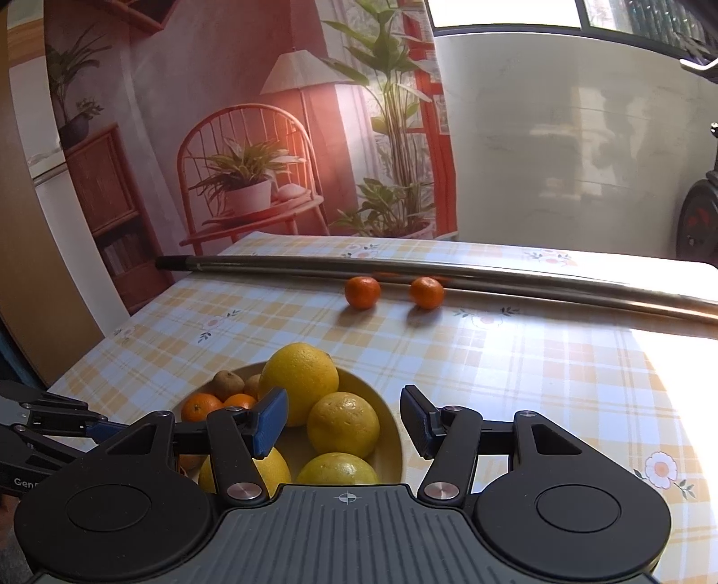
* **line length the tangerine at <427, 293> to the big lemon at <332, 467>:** 21 cm.
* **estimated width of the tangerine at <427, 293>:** 4 cm.
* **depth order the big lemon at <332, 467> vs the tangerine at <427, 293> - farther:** The tangerine.
